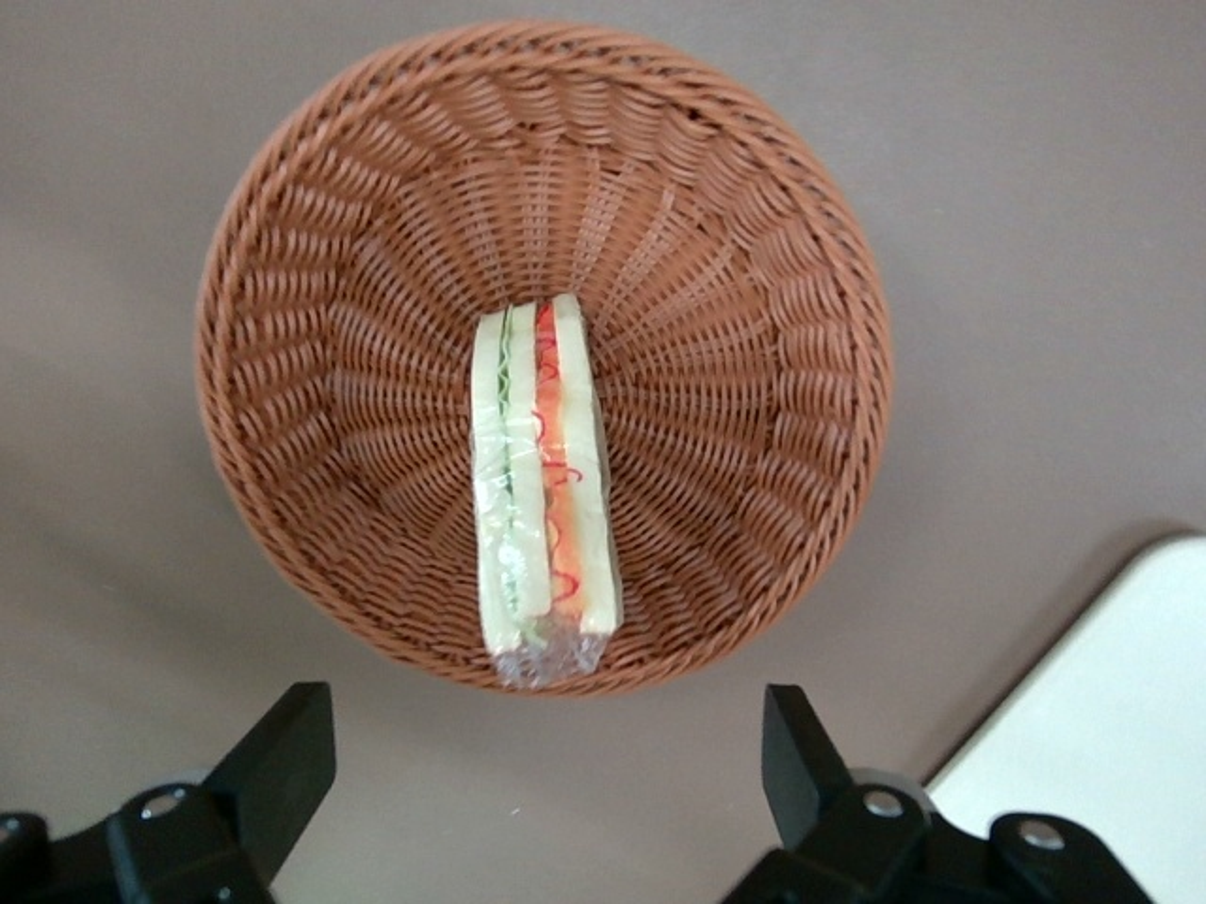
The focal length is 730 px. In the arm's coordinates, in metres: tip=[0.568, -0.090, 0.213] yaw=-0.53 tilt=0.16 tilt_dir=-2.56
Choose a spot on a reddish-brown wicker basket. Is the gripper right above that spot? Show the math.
Reddish-brown wicker basket: at (754, 283)
Spot straight below the gripper: (595, 502)
Error right in the picture ≈ 0.067 m
Error up in the picture ≈ 0.075 m
Picture right, in the arm's axes = (cos(yaw), sin(yaw)) = (cos(-0.53), sin(-0.53)) = (0.863, -0.506)
Picture up, in the arm's axes = (-sin(yaw), cos(yaw)) = (0.506, 0.863)
Move = error right × picture right + error up × picture up = 0.067 × (0.863, -0.506) + 0.075 × (0.506, 0.863) = (0.096, 0.031) m
New position = tip + move = (0.568, -0.090) + (0.096, 0.031) = (0.664, -0.059) m
Length of the move = √(0.096² + 0.031²) = 0.101 m
Lined up (within 0.02 m)? 0.101 ≥ 0.02, so no
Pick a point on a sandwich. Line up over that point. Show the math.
Sandwich: at (539, 501)
Spot straight below the gripper: (595, 502)
Error right in the picture ≈ -0.021 m
Error up in the picture ≈ 0.002 m
Picture right, in the arm's axes = (cos(yaw), sin(yaw)) = (cos(-0.53), sin(-0.53)) = (0.863, -0.506)
Picture up, in the arm's axes = (-sin(yaw), cos(yaw)) = (0.506, 0.863)
Move = error right × picture right + error up × picture up = -0.021 × (0.863, -0.506) + 0.002 × (0.506, 0.863) = (-0.017, 0.012) m
New position = tip + move = (0.568, -0.090) + (-0.017, 0.012) = (0.551, -0.078) m
Length of the move = √((-0.017)² + 0.012²) = 0.021 m
Lined up before the move (within 0.02 m)? 0.021 ≥ 0.02, so no
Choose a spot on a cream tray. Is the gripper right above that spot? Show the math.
Cream tray: at (1112, 752)
Spot straight below the gripper: (595, 502)
Error right in the picture ≈ 0.284 m
Error up in the picture ≈ -0.187 m
Picture right, in the arm's axes = (cos(yaw), sin(yaw)) = (cos(-0.53), sin(-0.53)) = (0.863, -0.506)
Picture up, in the arm's axes = (-sin(yaw), cos(yaw)) = (0.506, 0.863)
Move = error right × picture right + error up × picture up = 0.284 × (0.863, -0.506) + (-0.187) × (0.506, 0.863) = (0.150, -0.305) m
New position = tip + move = (0.568, -0.090) + (0.150, -0.305) = (0.718, -0.395) m
Length of the move = √(0.150² + (-0.305)²) = 0.340 m
Lined up (within 0.02 m)? 0.340 ≥ 0.02, so no
